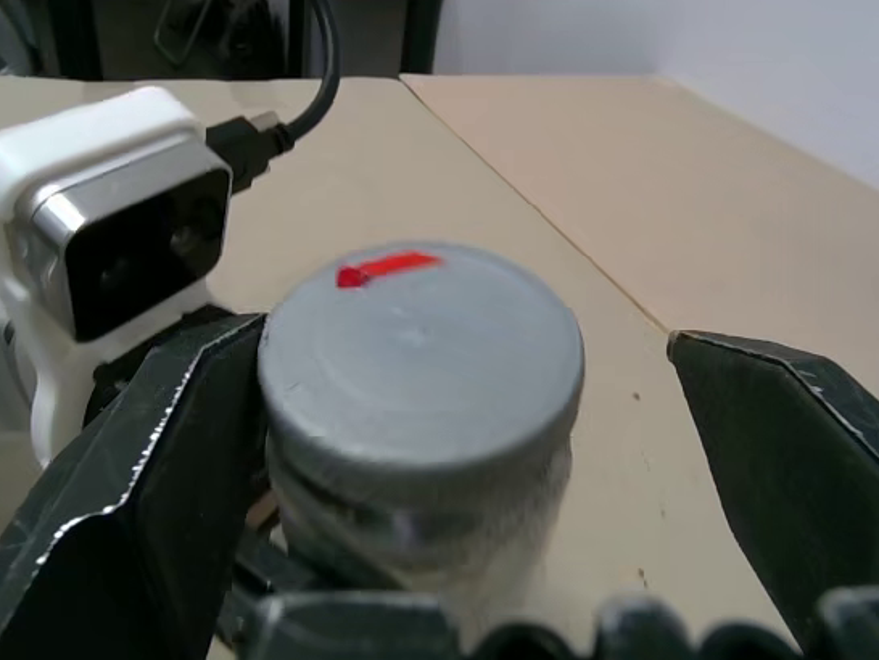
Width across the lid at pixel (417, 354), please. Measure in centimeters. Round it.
about 4 cm

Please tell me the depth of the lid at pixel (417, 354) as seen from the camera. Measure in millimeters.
about 89 mm

